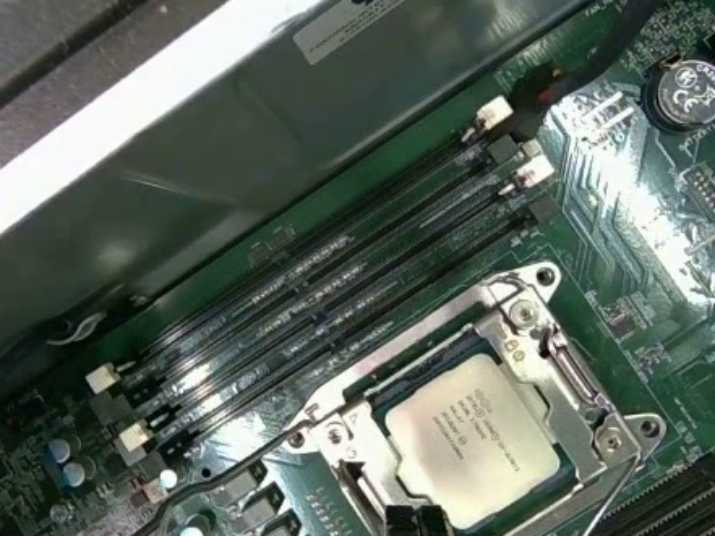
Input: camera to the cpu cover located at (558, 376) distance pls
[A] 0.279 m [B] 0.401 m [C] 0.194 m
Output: [C] 0.194 m
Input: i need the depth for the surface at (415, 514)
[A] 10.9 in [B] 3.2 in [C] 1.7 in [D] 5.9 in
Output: [D] 5.9 in
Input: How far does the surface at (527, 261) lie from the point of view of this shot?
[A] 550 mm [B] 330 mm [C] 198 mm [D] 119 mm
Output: [C] 198 mm
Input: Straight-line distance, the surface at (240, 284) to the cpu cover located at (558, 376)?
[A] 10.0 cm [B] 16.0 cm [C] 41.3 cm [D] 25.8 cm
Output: [A] 10.0 cm
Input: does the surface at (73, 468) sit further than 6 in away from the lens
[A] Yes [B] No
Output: [A] Yes
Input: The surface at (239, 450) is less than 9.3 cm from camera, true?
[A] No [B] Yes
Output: [A] No
